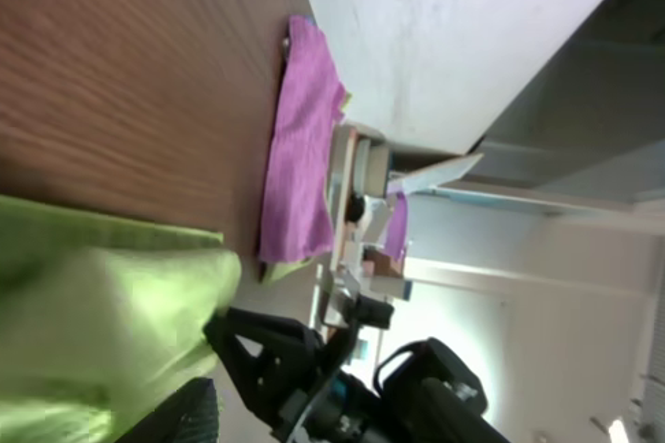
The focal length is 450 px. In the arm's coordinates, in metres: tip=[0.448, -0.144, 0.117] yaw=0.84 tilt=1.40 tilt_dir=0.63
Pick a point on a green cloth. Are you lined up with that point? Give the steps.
Green cloth: pixel (54, 345)
Where the gripper would land if lowered vertically: left of the picture
Offset right in the picture: about 0.045 m
Offset up in the picture: about -0.063 m
Picture right, in the arm's axes = (cos(yaw), sin(yaw)) = (cos(0.84), sin(0.84)) = (0.667, 0.745)
Picture up, in the arm's axes = (-sin(yaw), cos(yaw)) = (-0.745, 0.667)
Move = offset right * picture right + offset up * picture up = 0.045 * (0.667, 0.745) + (-0.063) * (-0.745, 0.667) = (0.077, -0.008) m
Target = tip + move = (0.448, -0.144) + (0.077, -0.008) = (0.525, -0.152) m
Length of the move = sqrt(0.077^2 + (-0.008)^2) = 0.077 m
Lined up (within 0.02 m)? 0.077 >= 0.02, so no
